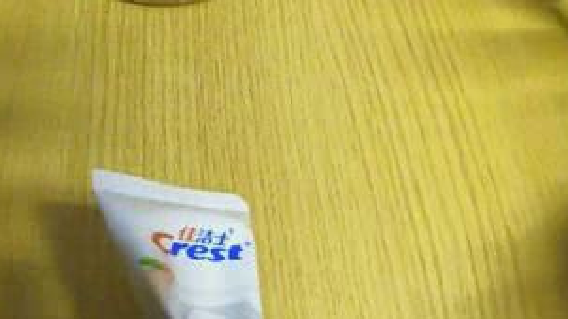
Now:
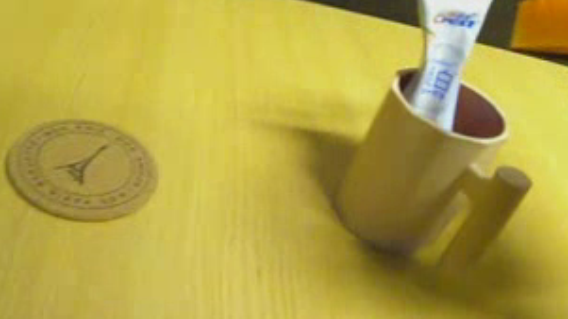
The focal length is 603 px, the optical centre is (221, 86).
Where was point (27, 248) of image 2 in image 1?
[122, 49]
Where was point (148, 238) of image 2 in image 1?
[266, 11]
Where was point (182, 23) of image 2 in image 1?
out of view
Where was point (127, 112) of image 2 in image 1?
out of view
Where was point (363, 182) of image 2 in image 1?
out of view
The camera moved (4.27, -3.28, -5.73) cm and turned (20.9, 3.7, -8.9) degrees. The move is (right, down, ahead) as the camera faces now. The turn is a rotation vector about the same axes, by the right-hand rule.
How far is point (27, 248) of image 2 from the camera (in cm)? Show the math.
Same point in image 1: (122, 49)
Lens distortion: too large to triangulate
Depth ≈ 30.0 cm
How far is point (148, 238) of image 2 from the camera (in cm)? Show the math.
Same point in image 1: (266, 11)
Lens distortion: too large to triangulate
Depth ≈ 32.9 cm
